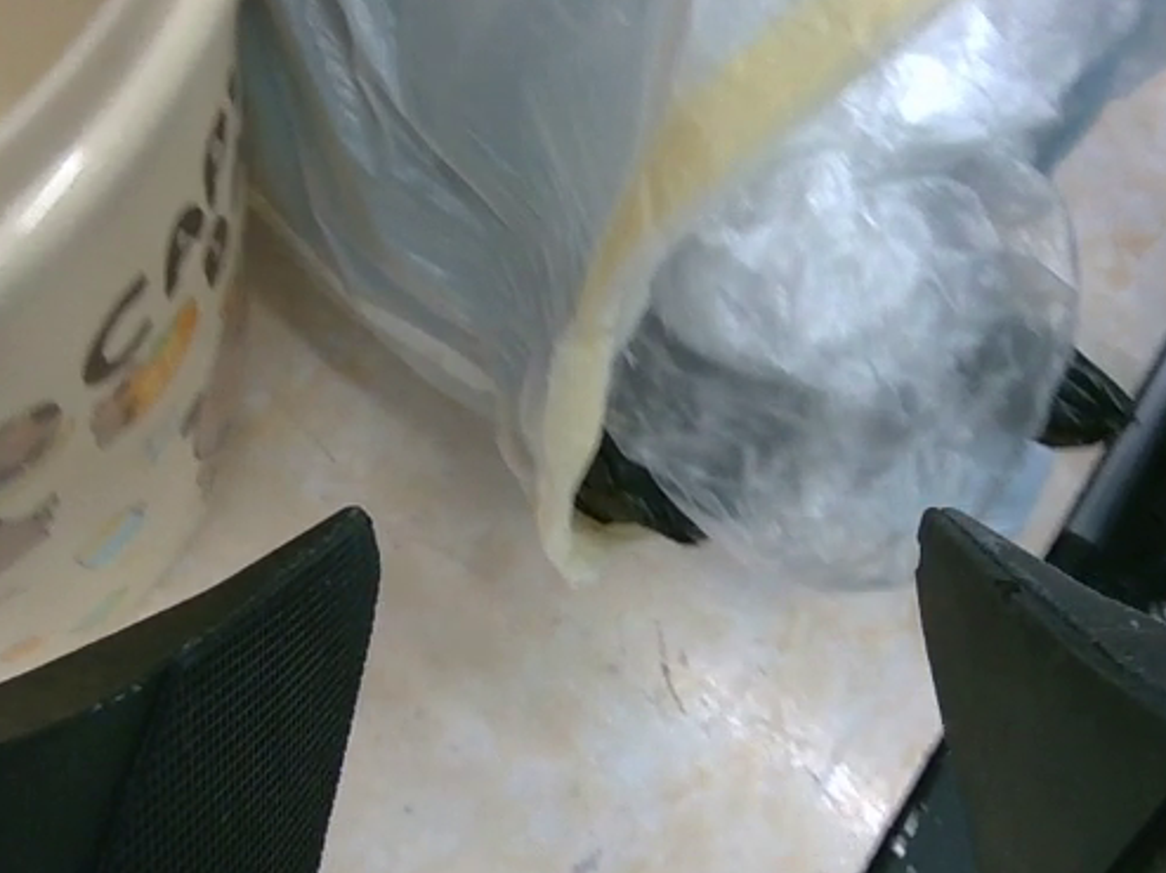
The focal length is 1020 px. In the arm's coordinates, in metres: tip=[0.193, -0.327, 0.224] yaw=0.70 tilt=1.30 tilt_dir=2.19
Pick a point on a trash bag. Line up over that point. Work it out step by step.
Trash bag: pixel (676, 86)
Going straight down, the gripper lands at: (472, 714)
Offset right in the picture ≈ -0.002 m
Offset up in the picture ≈ 0.062 m
Picture right, in the arm's axes = (cos(yaw), sin(yaw)) = (cos(0.70), sin(0.70)) = (0.765, 0.644)
Picture up, in the arm's axes = (-sin(yaw), cos(yaw)) = (-0.644, 0.765)
Move = offset right · picture right + offset up · picture up = -0.002 · (0.765, 0.644) + 0.062 · (-0.644, 0.765) = (-0.041, 0.046) m
Target = tip + move = (0.193, -0.327) + (-0.041, 0.046) = (0.152, -0.281) m
Length of the move = √((-0.041)² + 0.046²) = 0.062 m
Lined up before moving (within 0.02 m)? 0.062 ≥ 0.02, so no
